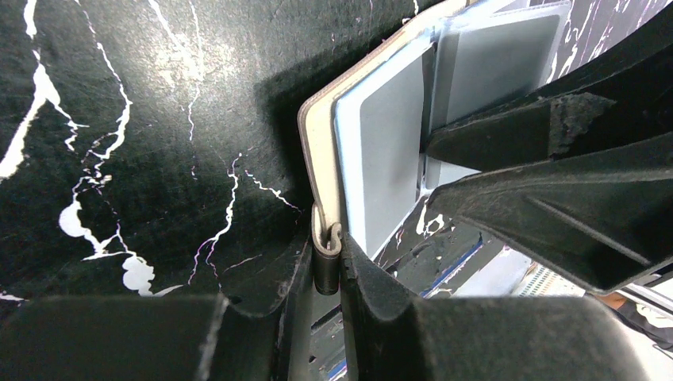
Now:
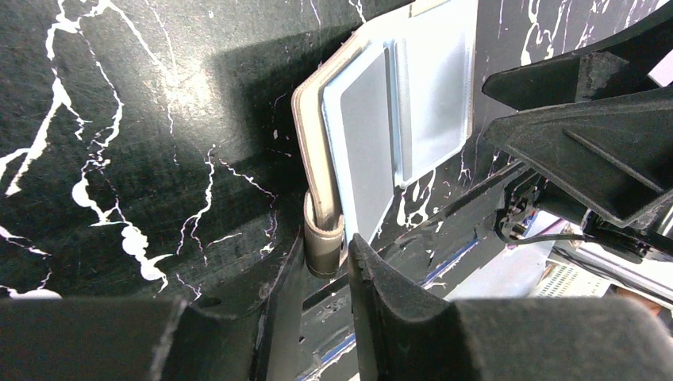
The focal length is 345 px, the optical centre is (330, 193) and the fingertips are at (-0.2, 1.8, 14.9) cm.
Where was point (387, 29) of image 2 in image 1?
[445, 20]
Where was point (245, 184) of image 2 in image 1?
[271, 199]
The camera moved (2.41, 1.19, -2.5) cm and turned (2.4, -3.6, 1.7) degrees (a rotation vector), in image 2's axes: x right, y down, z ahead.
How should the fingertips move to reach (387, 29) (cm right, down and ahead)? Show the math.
In image 1: (445, 20)
Lens distortion: small
Without the rotation = (445, 20) rotated by (-2.4, 3.6, -1.7) degrees = (462, 30)
Shift in x = 462 - 387 = 75 px
Pixels from centre = 462 - 330 = 132 px
Depth = (focal length * move right - pixels from centre * move ahead) / shift = (345 * 2.41 - 132 * (-2.5)) / 75 = (831.45 - (-330)) / 75 = 1161.45 / 75 = 15.5 cm
Right of the camera = (x - centre x) * depth / focal length = (387 - 330) * 15.5 / 345 = 2.6 cm
Down from the camera = (y - centre y) * depth / focal length = (29 - 193) * 15.5 / 345 = -7.4 cm
From the fingertips = (right, down, depth) - fingertips = (2.6, -7.4, 15.5) - (-0.2, 1.8, 14.9) = (2.8, -9.2, 0.6) cm
Is that point where the fingertips would close? no
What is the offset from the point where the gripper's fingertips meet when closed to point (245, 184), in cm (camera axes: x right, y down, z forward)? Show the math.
In image 1: (271, 199)
Lens distortion: small
Without the rotation = (271, 199) rotated by (-2.4, 3.6, -1.7) degrees = (293, 215)
Shift in x = 293 - 245 = 48 px
Pixels from centre = 293 - 330 = -37 px
Depth = (focal length * move right - pixels from centre * move ahead) / shift = (345 * 2.41 - (-37) * (-2.5)) / 48 = (831.45 - 92.5) / 48 = 738.95 / 48 = 15.4 cm
Right of the camera = (x - centre x) * depth / focal length = (245 - 330) * 15.4 / 345 = -3.8 cm
Down from the camera = (y - centre y) * depth / focal length = (184 - 193) * 15.4 / 345 = -0.4 cm
From the fingertips = (right, down, depth) - fingertips = (-3.8, -0.4, 15.4) - (-0.2, 1.8, 14.9) = (-3.6, -2.2, 0.5) cm
Is that point where the fingertips would close? no
